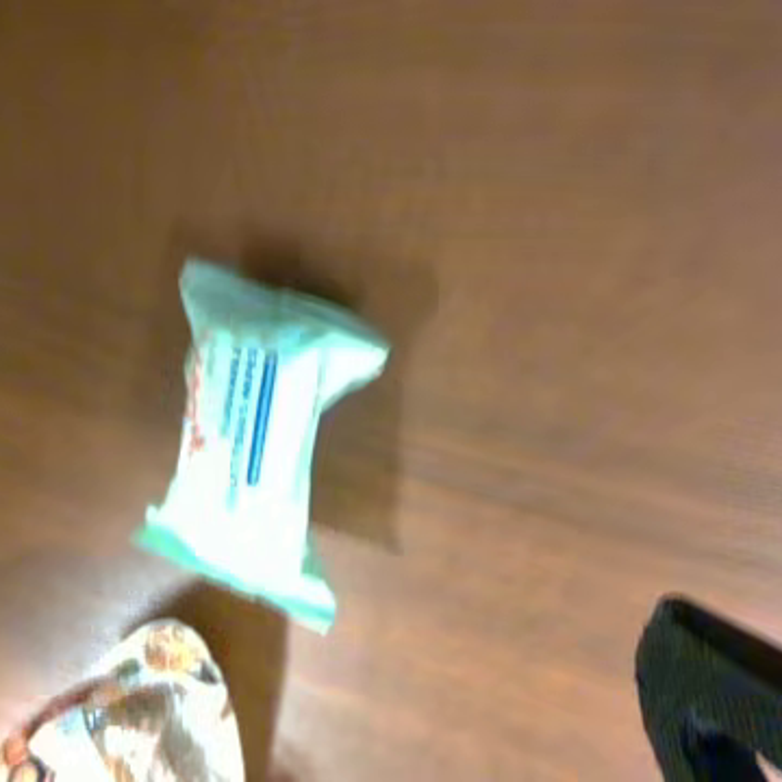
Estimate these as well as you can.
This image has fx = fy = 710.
Question: How far in front of the end effector tip, along its axis, is the mint-green packet located at column 255, row 444 in millimetres? A rough figure will do. Reply in plain English.
Answer: Along the gripper's pointing direction, the mint-green packet located at column 255, row 444 lies ahead of the fingertips by 145 mm.

Question: Determine whether the gripper is lined up with the mint-green packet located at column 255, row 444 to a tolerance of 30 mm.
Answer: No

